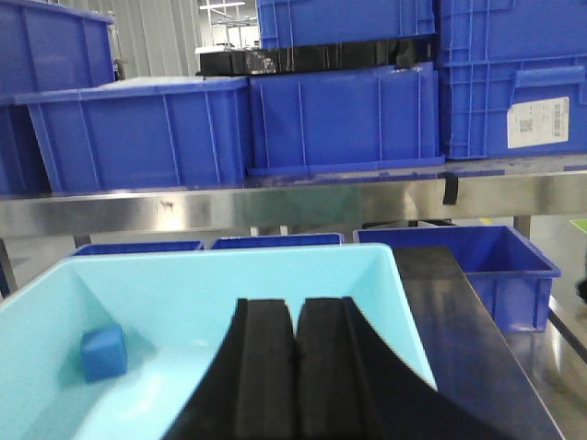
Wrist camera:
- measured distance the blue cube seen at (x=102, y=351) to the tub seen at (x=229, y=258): 5 inches
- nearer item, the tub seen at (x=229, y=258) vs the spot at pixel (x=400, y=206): the tub seen at (x=229, y=258)
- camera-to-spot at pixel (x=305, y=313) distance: 4 inches
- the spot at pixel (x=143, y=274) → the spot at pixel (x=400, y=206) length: 14 inches
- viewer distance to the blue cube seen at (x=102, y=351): 16 inches
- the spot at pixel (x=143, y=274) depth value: 17 inches
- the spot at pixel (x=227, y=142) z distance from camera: 28 inches
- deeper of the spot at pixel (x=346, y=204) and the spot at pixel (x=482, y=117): the spot at pixel (x=482, y=117)
